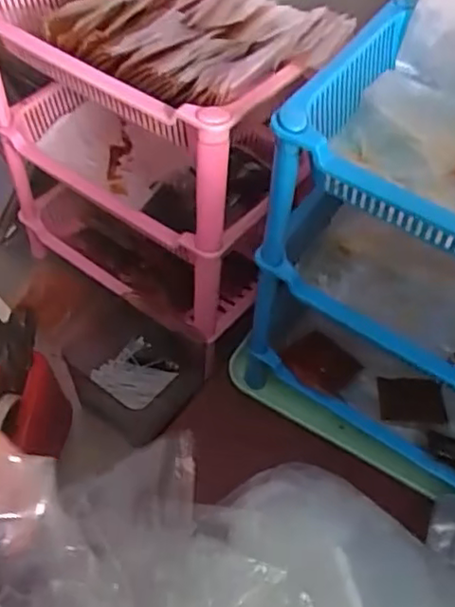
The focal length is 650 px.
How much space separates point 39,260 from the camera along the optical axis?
0.83 m

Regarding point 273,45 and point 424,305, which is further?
point 424,305

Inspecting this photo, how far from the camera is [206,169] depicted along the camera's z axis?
0.52m

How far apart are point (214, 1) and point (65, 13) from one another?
0.13 m

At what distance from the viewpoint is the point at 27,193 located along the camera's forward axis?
77.8 centimetres

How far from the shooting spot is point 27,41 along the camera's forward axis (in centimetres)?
56.5

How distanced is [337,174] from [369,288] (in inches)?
7.57

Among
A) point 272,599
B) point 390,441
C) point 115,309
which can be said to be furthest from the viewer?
point 115,309

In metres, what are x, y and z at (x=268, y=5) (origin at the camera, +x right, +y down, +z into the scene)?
(0.036, -0.263, 0.582)

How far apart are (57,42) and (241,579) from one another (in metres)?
0.46

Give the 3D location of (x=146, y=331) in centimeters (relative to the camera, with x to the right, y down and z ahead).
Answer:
(-9.5, 3.3, 76.5)

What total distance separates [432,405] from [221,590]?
0.31 meters

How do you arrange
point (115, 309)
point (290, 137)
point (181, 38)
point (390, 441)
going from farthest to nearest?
point (115, 309), point (390, 441), point (181, 38), point (290, 137)

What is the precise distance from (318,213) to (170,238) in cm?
14.0

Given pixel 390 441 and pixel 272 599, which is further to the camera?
pixel 390 441

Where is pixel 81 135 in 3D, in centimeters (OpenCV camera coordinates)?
(-16.8, -19.4, 75.2)

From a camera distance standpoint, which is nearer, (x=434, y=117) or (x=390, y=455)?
(x=434, y=117)

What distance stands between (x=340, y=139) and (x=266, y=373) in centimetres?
28.5

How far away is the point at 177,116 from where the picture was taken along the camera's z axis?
0.49 m

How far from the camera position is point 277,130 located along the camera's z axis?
42.6 cm

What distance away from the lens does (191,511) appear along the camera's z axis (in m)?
0.49

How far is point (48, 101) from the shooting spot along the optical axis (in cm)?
70.9

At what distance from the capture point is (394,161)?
48.2 centimetres
